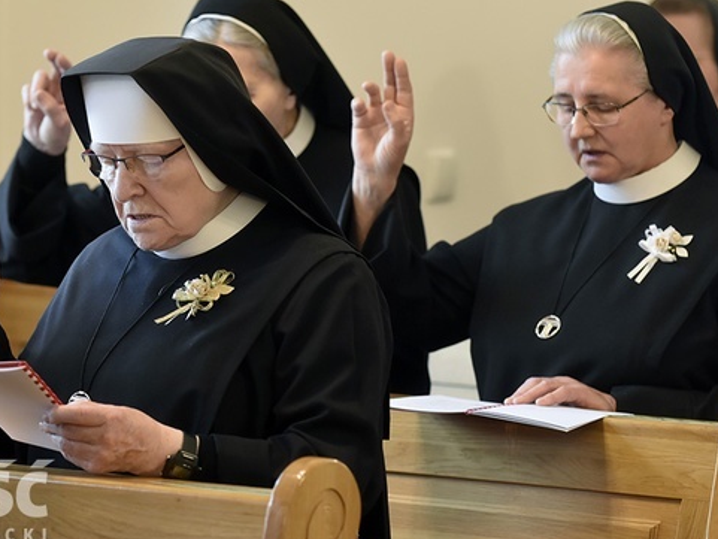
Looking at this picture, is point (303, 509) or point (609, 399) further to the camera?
point (609, 399)

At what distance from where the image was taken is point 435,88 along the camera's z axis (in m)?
10.6

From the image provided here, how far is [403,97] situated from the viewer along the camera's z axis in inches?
290

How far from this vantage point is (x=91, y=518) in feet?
14.7

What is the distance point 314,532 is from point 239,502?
0.13m

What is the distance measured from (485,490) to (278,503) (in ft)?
6.59

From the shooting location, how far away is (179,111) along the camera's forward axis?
17.5 feet

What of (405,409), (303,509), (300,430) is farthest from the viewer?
(405,409)

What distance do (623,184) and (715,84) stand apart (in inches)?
88.5

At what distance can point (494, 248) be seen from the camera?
7.47 meters

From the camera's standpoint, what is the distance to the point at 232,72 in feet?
18.4

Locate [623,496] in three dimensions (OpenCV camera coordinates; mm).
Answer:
(503, 432, 5922)

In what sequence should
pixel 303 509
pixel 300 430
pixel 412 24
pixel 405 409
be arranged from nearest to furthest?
1. pixel 303 509
2. pixel 300 430
3. pixel 405 409
4. pixel 412 24

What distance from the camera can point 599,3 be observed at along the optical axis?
33.8 feet

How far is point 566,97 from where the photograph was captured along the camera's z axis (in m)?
6.97

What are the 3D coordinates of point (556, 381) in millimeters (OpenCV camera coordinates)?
(412, 234, 6495)

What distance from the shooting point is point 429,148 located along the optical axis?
34.8 feet

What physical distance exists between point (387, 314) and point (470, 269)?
1936mm

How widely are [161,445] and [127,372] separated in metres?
0.62

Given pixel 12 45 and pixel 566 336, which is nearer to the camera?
pixel 566 336

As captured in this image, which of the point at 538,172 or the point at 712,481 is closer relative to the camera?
the point at 712,481

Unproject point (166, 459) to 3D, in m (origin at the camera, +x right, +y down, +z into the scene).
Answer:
(-0.31, 0.30, 4.92)

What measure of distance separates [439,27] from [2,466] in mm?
5905
